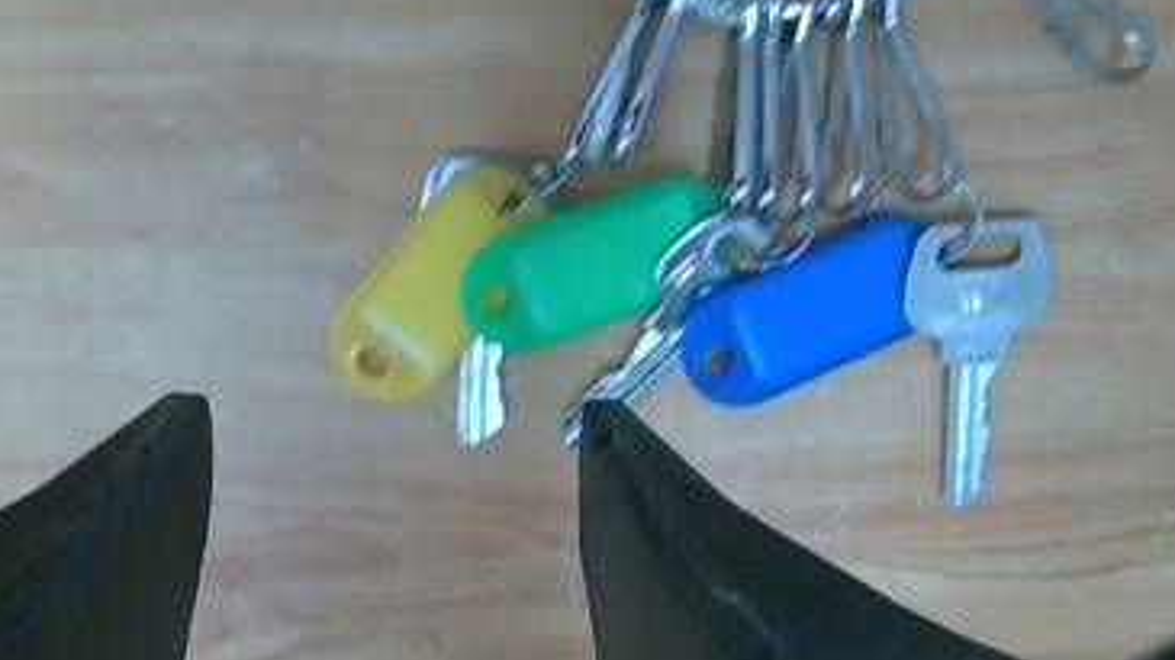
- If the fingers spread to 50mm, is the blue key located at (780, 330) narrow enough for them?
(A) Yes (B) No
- A
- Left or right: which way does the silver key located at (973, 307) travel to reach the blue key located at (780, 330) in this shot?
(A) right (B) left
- B
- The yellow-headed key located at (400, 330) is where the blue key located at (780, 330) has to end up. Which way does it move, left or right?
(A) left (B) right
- A
